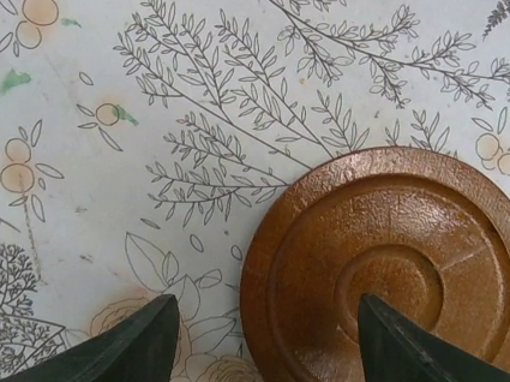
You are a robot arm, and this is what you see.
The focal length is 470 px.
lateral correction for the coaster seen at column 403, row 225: right: 4.9 cm
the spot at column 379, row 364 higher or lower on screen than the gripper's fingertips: lower
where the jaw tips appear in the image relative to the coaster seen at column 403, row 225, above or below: below
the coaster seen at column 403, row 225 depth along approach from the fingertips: 3.4 cm
